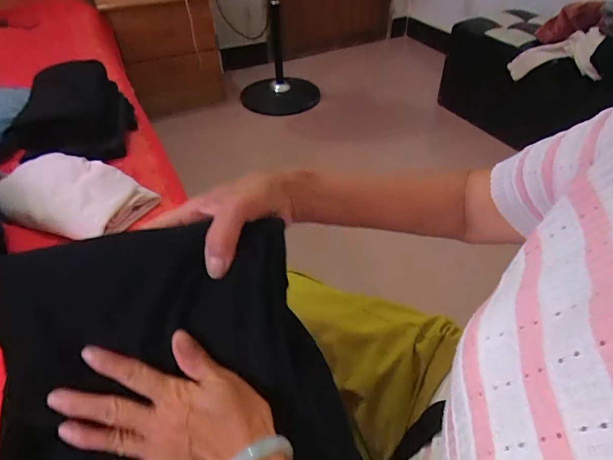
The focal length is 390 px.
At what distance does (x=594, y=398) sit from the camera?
18.3 cm

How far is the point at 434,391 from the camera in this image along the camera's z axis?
1.515ft

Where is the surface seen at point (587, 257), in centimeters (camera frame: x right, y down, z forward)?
(16.6, 1.6, 22.6)

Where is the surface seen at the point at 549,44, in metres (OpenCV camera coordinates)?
(0.863, -0.657, 1.304)

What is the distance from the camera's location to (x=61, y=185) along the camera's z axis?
0.64 m

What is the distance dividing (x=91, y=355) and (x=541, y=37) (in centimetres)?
164.1

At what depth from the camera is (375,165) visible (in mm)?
1887

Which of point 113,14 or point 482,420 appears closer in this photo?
point 482,420

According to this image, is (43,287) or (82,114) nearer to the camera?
(43,287)

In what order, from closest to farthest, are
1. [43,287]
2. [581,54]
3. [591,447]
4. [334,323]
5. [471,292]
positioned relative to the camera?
1. [591,447]
2. [43,287]
3. [334,323]
4. [471,292]
5. [581,54]

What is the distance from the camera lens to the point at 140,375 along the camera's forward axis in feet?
1.08

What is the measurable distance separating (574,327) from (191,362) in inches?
10.62

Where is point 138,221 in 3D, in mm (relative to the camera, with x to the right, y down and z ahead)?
(-271, -16, 652)

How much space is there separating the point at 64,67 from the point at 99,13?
1017 mm

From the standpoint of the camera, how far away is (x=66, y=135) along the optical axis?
30.85 inches

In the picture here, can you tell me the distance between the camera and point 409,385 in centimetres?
47.7

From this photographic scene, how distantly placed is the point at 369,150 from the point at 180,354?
1647mm

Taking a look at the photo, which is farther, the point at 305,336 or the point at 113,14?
the point at 113,14

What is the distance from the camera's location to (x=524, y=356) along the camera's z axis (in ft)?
0.75

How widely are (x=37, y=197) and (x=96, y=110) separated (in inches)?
11.03

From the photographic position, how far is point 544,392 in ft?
0.68

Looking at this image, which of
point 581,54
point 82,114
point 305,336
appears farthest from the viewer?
point 581,54

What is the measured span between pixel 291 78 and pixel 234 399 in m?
1.89
